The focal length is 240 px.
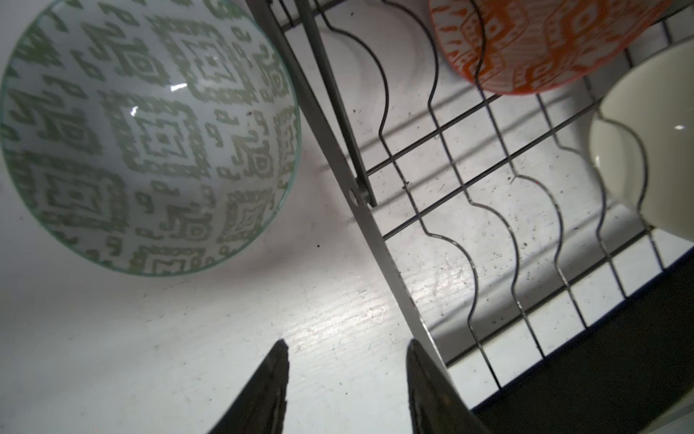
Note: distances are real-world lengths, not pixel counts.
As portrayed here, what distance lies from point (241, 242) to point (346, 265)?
0.265 feet

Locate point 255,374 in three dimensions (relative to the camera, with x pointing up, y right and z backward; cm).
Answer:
(-4.8, -2.9, -7.7)

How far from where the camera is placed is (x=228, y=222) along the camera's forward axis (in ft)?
0.452

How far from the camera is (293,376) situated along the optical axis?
170 mm

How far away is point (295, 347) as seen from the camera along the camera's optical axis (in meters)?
0.169

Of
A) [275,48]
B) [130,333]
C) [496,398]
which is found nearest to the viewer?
[275,48]

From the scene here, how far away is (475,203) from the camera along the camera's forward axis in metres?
0.165

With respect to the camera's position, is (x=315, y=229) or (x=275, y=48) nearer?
(x=275, y=48)

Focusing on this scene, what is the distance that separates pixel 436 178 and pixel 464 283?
75 millimetres

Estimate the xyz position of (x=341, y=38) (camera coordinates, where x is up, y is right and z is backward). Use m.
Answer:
(0.106, -0.003, -0.161)

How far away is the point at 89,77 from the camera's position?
0.116 m

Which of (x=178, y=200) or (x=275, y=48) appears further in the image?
(x=178, y=200)

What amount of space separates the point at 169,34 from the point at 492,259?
23.3cm

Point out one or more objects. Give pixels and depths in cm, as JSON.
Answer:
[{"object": "green-patterned bowl", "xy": [142, 139], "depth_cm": 13.9}]

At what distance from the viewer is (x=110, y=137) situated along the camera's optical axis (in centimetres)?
12.9

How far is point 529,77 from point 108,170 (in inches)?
9.17

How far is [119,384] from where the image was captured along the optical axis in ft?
0.515

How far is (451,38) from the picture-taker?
15.7 cm
